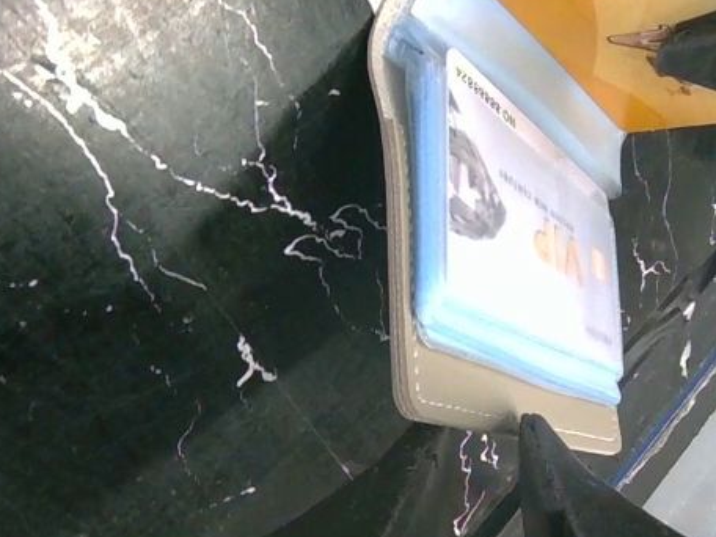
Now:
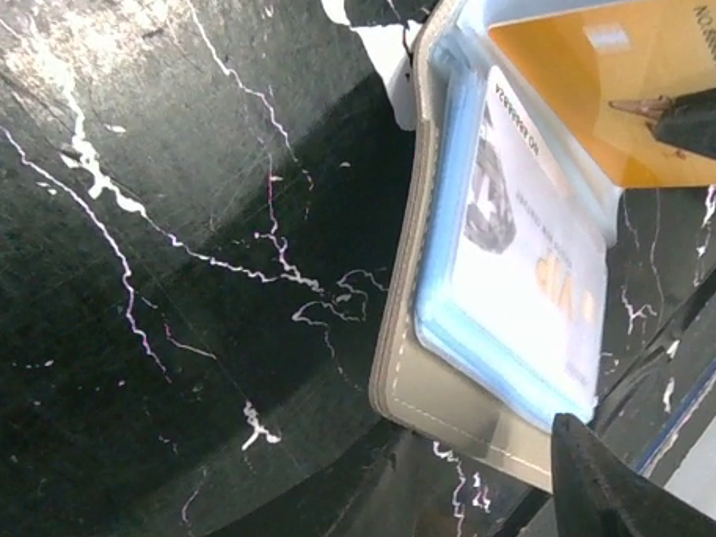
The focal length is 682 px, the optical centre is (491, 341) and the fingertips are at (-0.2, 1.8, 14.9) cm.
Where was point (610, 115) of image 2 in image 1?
[609, 51]
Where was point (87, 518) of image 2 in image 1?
[80, 447]
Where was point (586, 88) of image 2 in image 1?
[581, 25]
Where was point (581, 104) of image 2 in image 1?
[578, 43]
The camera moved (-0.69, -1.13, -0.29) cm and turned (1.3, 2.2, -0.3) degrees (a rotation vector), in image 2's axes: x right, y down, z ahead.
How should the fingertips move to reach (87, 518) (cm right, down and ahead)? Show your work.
In image 1: (80, 447)
Lens distortion: small
Corrected for the turn = (80, 447) rotated by (-1.3, -2.2, 0.3) degrees = (41, 463)
Disparity in y = 463 - 518 = -55 px
Pixels from centre = 463 - 341 = 122 px
Depth = (focal length * move down - pixels from centre * move ahead) / disparity = (682 * (-1.13) - 122 * (-0.29)) / (-55) = (-770.66 - (-35.38)) / (-55) = -735.28 / (-55) = 13.4 cm
Right of the camera ~ -8.1 cm
Down from the camera ~ 3.5 cm
Offset = (right, down, depth) - fingertips = (-8.1, 3.5, 13.4) - (-0.2, 1.8, 14.9) = (-7.9, 1.7, -1.5) cm
Is that point where the fingertips would close? no
